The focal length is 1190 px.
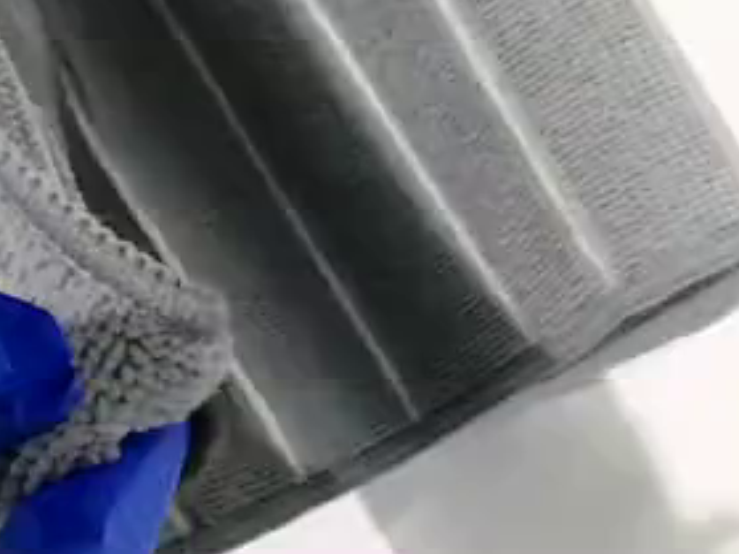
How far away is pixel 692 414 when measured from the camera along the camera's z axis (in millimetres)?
199

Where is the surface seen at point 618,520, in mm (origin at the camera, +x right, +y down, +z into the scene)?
(41, 40, 203)

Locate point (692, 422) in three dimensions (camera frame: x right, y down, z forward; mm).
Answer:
(52, 24, 199)

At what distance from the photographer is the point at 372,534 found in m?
0.216

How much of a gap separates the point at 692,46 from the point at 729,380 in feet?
0.173

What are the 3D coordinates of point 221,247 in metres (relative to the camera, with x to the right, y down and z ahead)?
(-0.025, -0.005, 0.201)

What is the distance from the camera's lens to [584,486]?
0.670ft

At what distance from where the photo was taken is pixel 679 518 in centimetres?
20.0

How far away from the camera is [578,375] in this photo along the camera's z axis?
0.203 m

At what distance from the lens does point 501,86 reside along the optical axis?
189 mm

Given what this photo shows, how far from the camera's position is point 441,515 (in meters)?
0.212

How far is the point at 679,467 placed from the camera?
0.655ft

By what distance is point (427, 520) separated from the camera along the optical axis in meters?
0.213

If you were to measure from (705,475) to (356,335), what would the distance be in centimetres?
6.0
